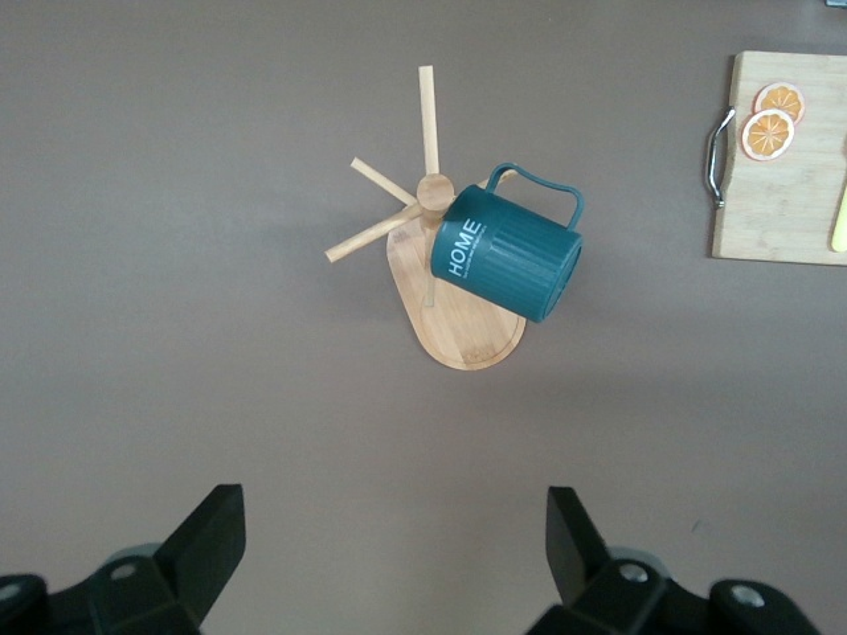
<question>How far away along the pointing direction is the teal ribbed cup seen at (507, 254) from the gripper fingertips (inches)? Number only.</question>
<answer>8.6</answer>
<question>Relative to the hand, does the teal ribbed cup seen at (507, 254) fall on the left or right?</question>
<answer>right</answer>
